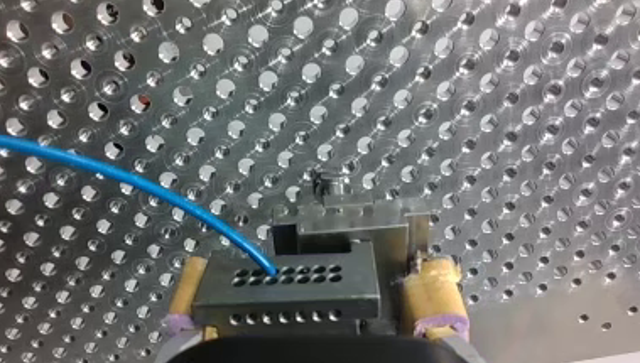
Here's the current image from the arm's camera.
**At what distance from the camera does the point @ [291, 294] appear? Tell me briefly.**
Estimated at 10.9 centimetres.

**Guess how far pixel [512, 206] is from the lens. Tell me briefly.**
Looks like 27.2 centimetres.

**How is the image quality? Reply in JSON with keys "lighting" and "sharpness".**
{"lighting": "bright, with reflections on the metal", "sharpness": "slightly soft"}

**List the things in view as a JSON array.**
["perforated metal surface", "blue cable", "dark metal block with holes", "gripper fingers with yellowish pads"]

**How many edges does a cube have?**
Twelve edges

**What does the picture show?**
A blue cable runs to a dark metal block with rows of holes, between two yellowish gripper fingers, in front of a shiny metal surface full of round holes.

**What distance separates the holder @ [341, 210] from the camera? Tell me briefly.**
Approximately 12.8 centimetres.

